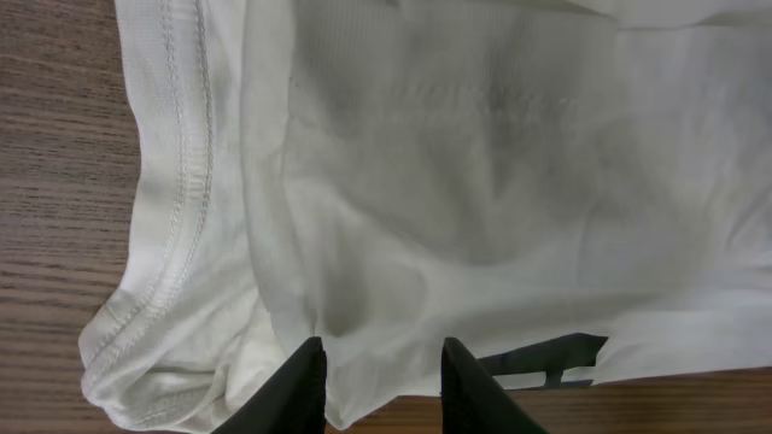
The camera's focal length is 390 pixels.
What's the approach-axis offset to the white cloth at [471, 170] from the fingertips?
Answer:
roughly 6.2 cm
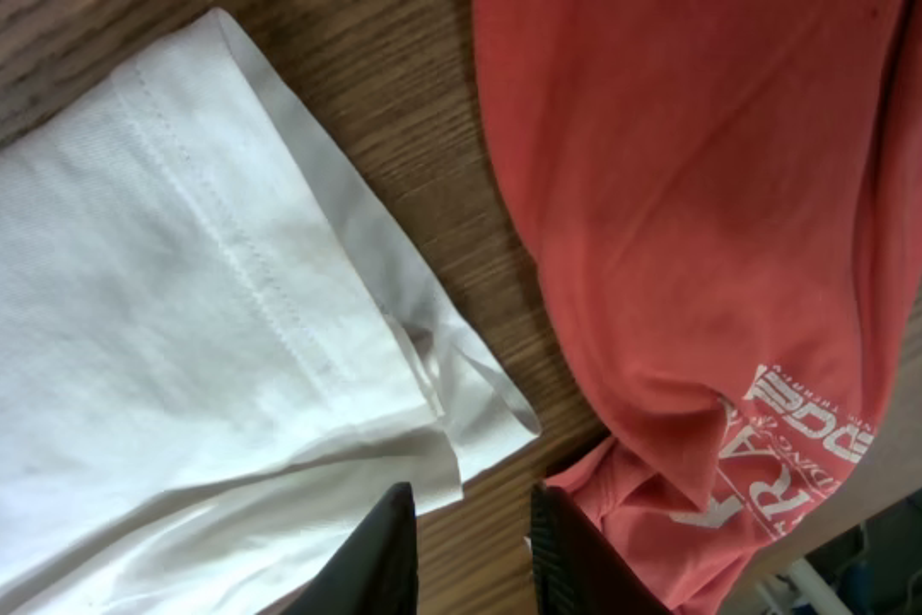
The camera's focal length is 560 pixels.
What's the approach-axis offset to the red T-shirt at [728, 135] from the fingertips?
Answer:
roughly 8.3 cm
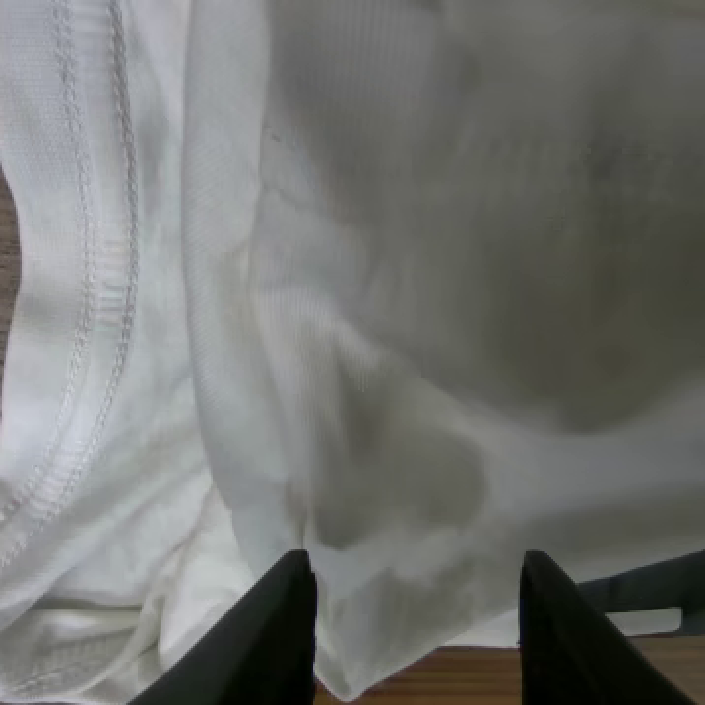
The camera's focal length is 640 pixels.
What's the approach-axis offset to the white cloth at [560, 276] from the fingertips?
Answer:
roughly 6.3 cm
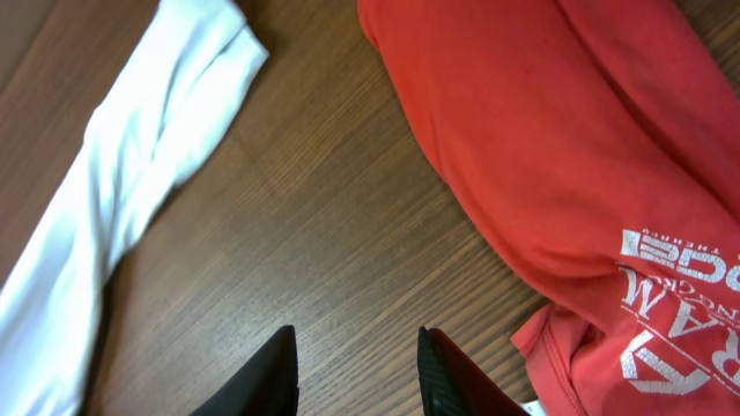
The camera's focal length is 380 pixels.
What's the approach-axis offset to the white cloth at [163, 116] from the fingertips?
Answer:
roughly 27.4 cm
